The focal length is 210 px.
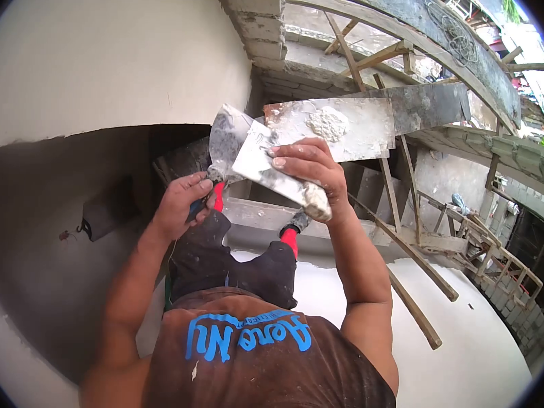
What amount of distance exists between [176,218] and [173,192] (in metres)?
0.042

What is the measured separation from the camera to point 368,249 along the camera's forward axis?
0.322m

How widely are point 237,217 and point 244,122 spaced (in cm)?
94.1

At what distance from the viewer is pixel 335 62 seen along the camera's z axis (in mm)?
1801

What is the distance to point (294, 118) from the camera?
1057 mm

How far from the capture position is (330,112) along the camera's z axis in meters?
1.040

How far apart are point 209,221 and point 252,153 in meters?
0.481

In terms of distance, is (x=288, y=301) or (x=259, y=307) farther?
(x=288, y=301)

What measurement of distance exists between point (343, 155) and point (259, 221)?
0.651 m

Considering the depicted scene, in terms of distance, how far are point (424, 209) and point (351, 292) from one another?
9.650 feet

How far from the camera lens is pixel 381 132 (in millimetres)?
1072

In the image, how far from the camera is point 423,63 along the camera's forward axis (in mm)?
3905

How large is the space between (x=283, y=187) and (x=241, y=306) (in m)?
0.249

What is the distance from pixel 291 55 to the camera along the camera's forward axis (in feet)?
6.540

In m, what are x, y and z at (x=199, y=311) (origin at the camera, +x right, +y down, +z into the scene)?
(-0.116, 0.177, 0.295)

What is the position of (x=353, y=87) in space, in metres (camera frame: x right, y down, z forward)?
(0.501, -0.701, 1.058)

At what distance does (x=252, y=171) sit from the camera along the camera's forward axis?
0.663 ft

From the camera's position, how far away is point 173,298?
468 mm

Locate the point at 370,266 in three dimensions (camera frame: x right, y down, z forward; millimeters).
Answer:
(169, 106, 317)
